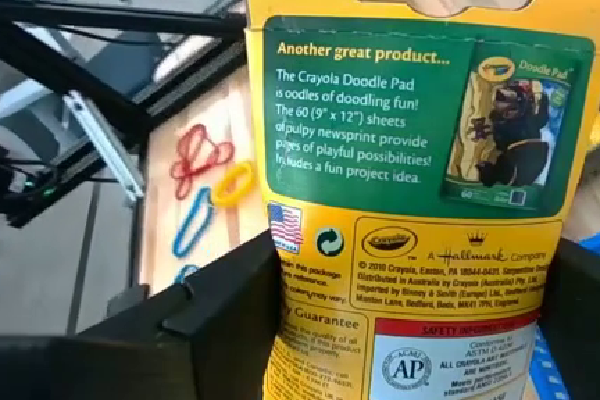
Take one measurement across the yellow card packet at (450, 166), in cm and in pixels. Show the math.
Physical span ~ 5.9 cm
Edges: (257, 166), (581, 166)
Apparent span = 581 - 257 = 324 px
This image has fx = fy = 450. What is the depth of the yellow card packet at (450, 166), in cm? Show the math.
Depth = focal length * physical span / apparent span = 450 * 5.9 / 324 = 8.2 cm
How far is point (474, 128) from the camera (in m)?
0.073
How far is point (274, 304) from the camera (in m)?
0.092
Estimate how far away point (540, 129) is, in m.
0.075
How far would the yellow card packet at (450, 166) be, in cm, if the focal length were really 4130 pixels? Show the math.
Depth = focal length * physical span / apparent span = 4130 * 5.9 / 324 = 75.2 cm
